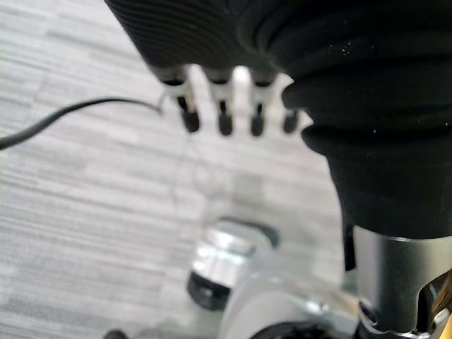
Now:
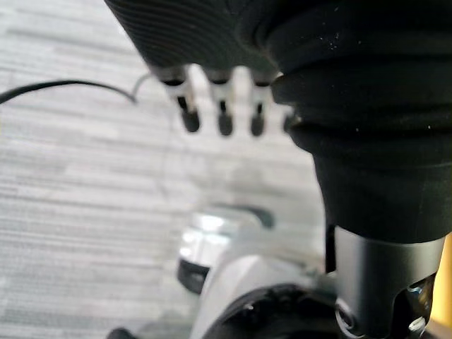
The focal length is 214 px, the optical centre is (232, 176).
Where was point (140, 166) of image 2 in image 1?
[155, 172]
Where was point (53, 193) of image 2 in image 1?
[70, 189]
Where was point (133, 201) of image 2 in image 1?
[145, 205]
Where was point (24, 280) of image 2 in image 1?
[31, 271]
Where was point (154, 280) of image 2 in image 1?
[155, 286]
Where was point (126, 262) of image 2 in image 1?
[131, 264]
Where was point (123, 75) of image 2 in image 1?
[150, 85]
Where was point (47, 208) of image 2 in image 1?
[63, 203]
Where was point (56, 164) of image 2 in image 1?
[77, 162]
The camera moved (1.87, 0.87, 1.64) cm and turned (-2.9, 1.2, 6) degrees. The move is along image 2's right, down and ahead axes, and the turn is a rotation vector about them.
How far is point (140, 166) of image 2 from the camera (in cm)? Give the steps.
In image 1: (155, 172)
Lens distortion: small
Corrected for the turn = (155, 172) rotated by (2.9, -1.2, -6) degrees = (149, 169)
Shift in x = 149 - 140 = 9 px, too small to triangulate
Estimated depth ≈ 56.5 cm
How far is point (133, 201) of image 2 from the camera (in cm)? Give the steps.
In image 1: (145, 205)
Lens distortion: small
Corrected for the turn = (145, 205) rotated by (2.9, -1.2, -6) degrees = (143, 203)
Shift in x = 143 - 133 = 10 px
Pixels from centre = 143 - 232 = -89 px
Depth = (focal length * move right - pixels from centre * move ahead) / shift = (214 * 1.87 - (-89) * 1.64) / 10 = (400.18 - (-145.96)) / 10 = 546.14 / 10 = 54.6 cm
